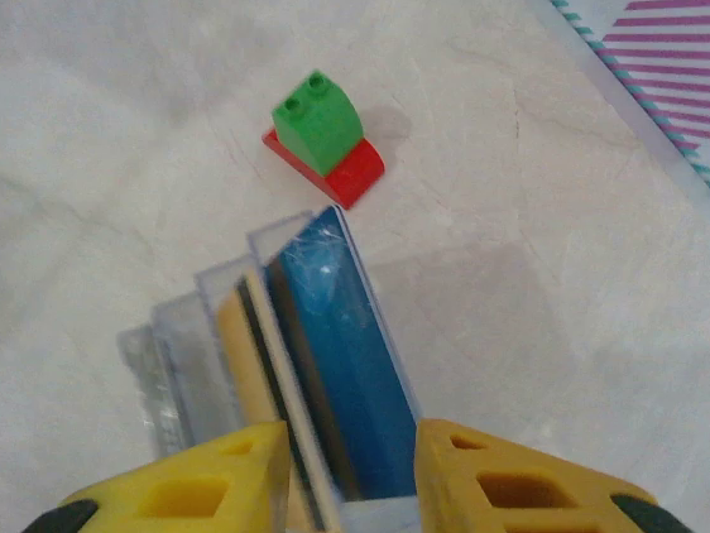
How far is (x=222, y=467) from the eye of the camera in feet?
0.24

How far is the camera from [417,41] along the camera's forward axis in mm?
296

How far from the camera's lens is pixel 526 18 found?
11.85 inches

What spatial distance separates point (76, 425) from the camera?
0.779 ft

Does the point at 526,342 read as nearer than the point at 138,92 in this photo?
Yes

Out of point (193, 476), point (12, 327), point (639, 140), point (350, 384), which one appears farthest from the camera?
point (639, 140)

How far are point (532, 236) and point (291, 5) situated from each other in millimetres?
201

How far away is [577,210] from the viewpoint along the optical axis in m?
0.27

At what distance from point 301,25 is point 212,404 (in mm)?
228

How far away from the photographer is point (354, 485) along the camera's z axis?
5.86 inches

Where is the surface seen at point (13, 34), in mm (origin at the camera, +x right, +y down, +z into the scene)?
(-209, -142, 294)

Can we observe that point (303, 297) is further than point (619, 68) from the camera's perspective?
No

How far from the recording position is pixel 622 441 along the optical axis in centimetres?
24.0

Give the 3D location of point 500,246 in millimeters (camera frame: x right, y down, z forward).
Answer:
(77, -10, 264)

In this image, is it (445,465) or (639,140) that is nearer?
(445,465)

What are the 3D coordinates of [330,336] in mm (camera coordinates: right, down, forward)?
(-8, 21, 152)

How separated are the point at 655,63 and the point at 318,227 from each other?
24.6 centimetres

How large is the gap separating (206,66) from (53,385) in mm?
195

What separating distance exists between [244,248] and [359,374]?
0.453 ft

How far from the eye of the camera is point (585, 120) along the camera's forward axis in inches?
11.19

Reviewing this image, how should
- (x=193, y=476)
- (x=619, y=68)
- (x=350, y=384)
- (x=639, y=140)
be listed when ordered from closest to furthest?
(x=193, y=476), (x=350, y=384), (x=639, y=140), (x=619, y=68)

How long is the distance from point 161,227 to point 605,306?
0.24 meters

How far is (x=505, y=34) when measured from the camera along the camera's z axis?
0.30m
